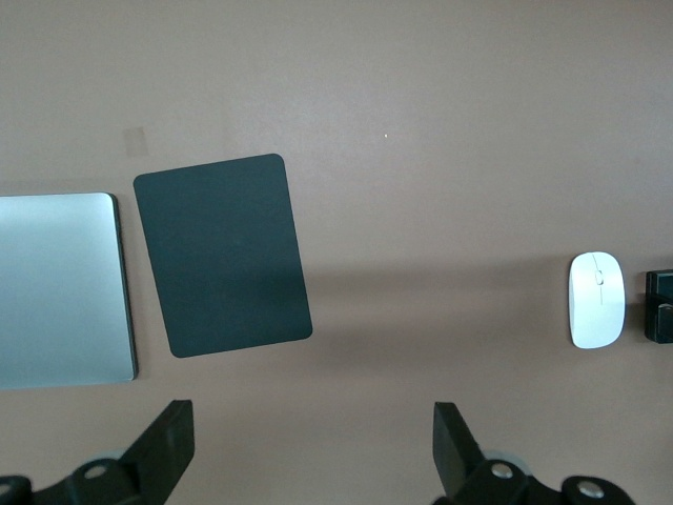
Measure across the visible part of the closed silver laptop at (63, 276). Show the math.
Real span ≈ 21.1 cm
Opposite edges: (60, 195), (68, 385)
Span in pixels = √((68 − 60)² + (385 − 195)²) = 190 px
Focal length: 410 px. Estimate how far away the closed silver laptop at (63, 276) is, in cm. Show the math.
Depth = focal length × real span ÷ span in pixels = 410 × 21.1 ÷ 190 = 45.5 cm
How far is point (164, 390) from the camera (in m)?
0.467
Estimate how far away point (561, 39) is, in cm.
42.9
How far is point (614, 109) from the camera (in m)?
0.441
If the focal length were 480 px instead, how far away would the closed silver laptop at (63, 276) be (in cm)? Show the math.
Depth = focal length × real span ÷ span in pixels = 480 × 21.1 ÷ 190 = 53.3 cm
